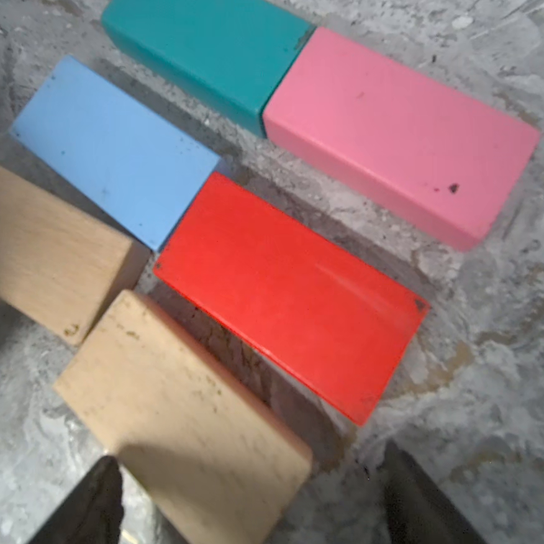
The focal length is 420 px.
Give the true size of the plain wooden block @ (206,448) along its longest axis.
Looks like 5.6 cm.
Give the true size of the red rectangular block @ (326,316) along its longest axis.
Looks like 5.8 cm.
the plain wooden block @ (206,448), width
Somewhere near 2.9 cm.
